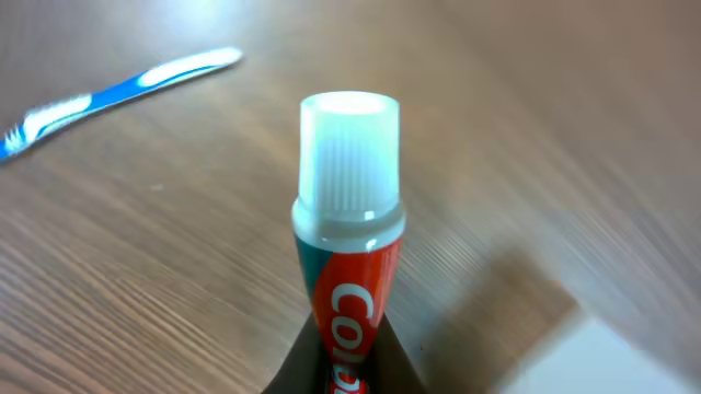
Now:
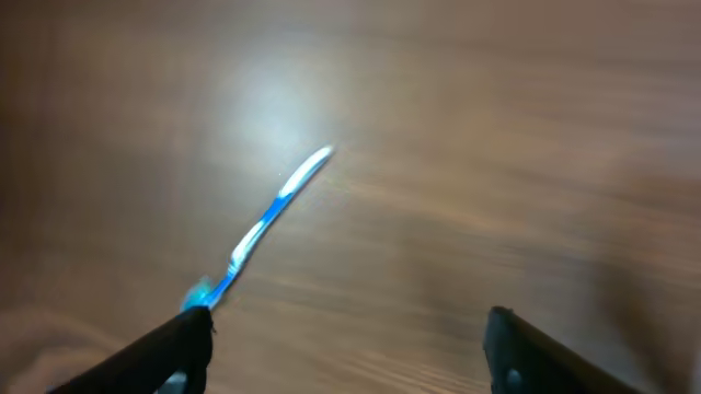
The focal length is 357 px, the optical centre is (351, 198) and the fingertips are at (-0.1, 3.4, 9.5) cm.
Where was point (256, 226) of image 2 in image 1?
[84, 99]
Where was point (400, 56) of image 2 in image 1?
out of view
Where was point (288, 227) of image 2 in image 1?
[126, 119]
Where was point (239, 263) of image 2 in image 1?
[31, 140]
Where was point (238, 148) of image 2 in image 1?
out of view
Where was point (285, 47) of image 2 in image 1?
out of view
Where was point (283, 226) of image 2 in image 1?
[121, 116]
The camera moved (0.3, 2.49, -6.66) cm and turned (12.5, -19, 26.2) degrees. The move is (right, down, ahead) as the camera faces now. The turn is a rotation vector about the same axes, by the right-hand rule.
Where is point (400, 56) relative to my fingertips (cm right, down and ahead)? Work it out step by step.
Same point in image 1: out of view, so can't triangulate
Estimated depth ≈ 28.9 cm
Right of the camera = (x - centre x) × depth / focal length = (400 - 351) × 28.9 / 357 = 4.0 cm
Down from the camera = (y - centre y) × depth / focal length = (56 - 198) × 28.9 / 357 = -11.5 cm
From the fingertips = (right, down, depth) - fingertips = (4.0, -11.5, 28.9) - (-0.1, 3.4, 9.5) = (4.1, -14.9, 19.4) cm
Would closing now pinch that exact spot? no
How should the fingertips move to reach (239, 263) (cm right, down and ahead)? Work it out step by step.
Same point in image 1: (31, 140)
Lens distortion: small
Without the rotation = (31, 140) rotated by (-12.5, 19, -26.2) degrees = (214, 318)
Disparity in y = 318 - 263 = 55 px
Pixels from centre = 318 - 198 = 120 px
Depth = (focal length × move down - pixels from centre × move ahead) / disparity = (357 × 2.49 - 120 × (-6.66)) / 55 = (888.93 - (-799.2)) / 55 = 1688.13 / 55 = 30.7 cm
Right of the camera = (x - centre x) × depth / focal length = (239 - 351) × 30.7 / 357 = -9.6 cm
Down from the camera = (y - centre y) × depth / focal length = (263 - 198) × 30.7 / 357 = 5.6 cm
From the fingertips = (right, down, depth) - fingertips = (-9.6, 5.6, 30.7) - (-0.1, 3.4, 9.5) = (-9.5, 2.2, 21.2) cm
Would closing now pinch that exact spot? no
